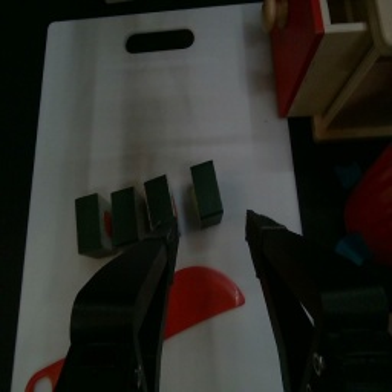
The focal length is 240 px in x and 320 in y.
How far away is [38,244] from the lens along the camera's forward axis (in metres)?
0.228

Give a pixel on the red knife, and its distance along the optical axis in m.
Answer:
[208,300], 0.213 m

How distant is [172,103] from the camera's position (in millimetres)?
253

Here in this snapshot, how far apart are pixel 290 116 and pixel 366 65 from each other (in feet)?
0.254

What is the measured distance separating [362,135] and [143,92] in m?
0.224

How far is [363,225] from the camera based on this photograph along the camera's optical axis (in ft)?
0.657

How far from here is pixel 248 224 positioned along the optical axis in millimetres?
137

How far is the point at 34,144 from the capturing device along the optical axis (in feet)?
0.815

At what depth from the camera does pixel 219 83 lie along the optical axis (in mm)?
256

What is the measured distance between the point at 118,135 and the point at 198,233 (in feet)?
0.369

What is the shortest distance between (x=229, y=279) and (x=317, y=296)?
0.487ft

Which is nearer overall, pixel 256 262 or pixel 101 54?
pixel 256 262

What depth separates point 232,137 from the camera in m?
0.244

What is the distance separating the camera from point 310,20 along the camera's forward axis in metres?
0.165

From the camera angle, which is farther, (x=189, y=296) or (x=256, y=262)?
(x=189, y=296)

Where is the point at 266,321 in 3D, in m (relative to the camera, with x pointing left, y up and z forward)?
(-0.061, -0.082, 0.210)

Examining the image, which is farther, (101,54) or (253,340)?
(101,54)

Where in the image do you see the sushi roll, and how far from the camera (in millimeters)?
(155, 200), 201 millimeters

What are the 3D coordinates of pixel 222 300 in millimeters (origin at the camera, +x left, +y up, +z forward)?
(-22, -69, 212)
